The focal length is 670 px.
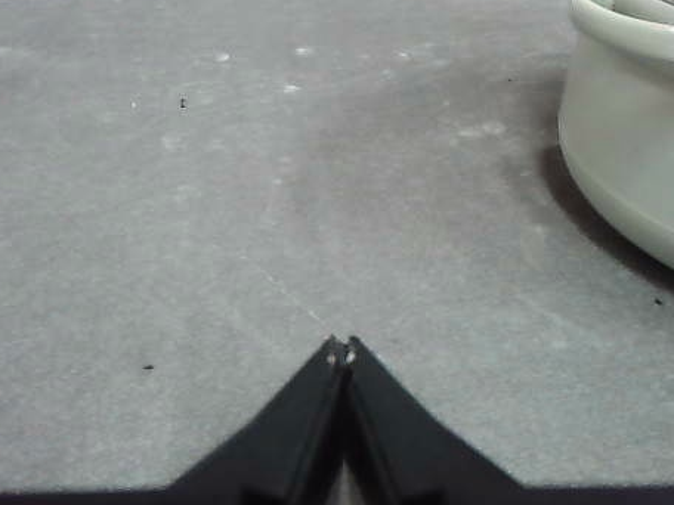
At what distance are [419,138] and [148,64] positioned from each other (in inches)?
9.44

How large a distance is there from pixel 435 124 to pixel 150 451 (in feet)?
0.908

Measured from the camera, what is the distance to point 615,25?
9.10 inches

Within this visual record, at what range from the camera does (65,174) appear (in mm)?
397

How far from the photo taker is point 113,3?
0.651 m

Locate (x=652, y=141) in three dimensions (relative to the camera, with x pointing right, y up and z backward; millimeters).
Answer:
(126, 45, -268)

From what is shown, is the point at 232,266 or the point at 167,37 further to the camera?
the point at 167,37

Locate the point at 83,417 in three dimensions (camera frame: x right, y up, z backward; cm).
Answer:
(-9.6, -6.2, -25.8)

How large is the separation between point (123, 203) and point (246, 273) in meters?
0.098

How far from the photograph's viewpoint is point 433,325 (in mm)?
290

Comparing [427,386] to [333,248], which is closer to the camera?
[427,386]

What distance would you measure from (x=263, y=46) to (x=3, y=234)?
0.927 ft

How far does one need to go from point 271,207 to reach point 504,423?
0.174 meters

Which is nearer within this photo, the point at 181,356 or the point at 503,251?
the point at 181,356

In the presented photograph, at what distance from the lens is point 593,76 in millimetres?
294

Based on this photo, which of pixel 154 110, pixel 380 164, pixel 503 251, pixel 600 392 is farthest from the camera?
pixel 154 110

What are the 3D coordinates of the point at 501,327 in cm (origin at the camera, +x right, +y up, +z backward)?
(7.0, -3.2, -28.8)

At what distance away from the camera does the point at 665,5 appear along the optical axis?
0.244m

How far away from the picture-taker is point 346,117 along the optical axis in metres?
0.448

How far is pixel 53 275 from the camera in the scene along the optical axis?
323mm

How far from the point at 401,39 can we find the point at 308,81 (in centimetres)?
11.2

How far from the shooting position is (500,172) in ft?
1.268

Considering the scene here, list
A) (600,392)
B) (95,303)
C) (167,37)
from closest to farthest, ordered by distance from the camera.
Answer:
(600,392) → (95,303) → (167,37)
